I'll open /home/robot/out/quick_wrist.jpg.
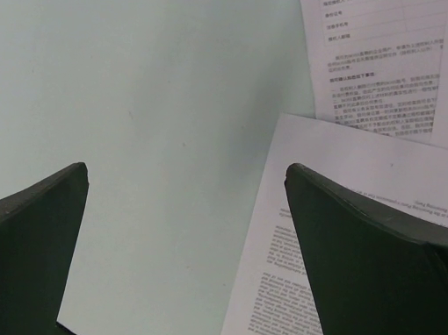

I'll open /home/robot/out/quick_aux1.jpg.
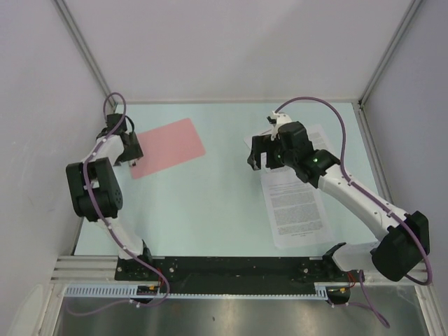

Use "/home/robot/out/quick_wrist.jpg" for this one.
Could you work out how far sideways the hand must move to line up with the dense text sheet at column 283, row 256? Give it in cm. 8.9 cm right
